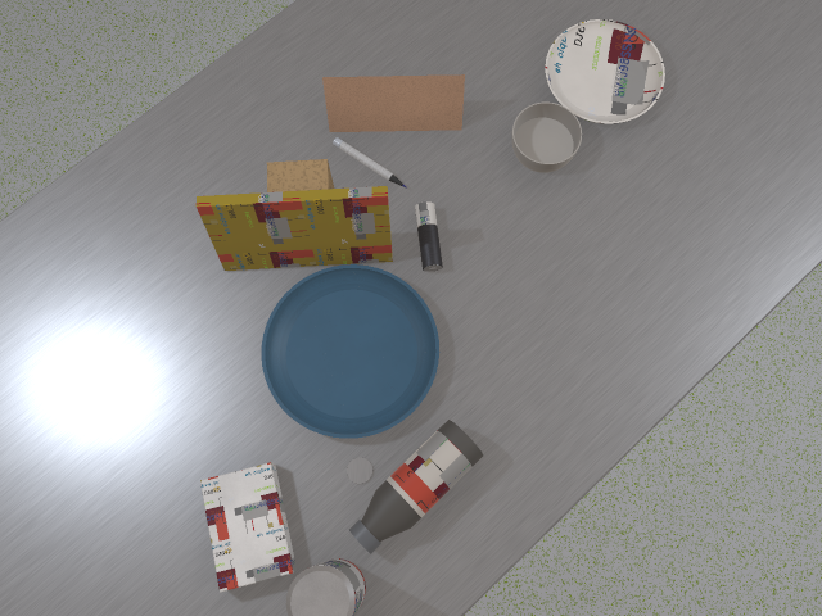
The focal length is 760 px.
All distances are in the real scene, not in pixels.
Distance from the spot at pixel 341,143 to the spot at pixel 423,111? 95 mm
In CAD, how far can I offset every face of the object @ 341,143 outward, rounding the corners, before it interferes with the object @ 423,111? 10 mm
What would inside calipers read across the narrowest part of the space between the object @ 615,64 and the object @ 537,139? 6 mm
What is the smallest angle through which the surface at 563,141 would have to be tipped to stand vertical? 90 deg
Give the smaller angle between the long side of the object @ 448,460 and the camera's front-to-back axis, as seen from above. 47 deg
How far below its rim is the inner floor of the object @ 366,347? 16 mm
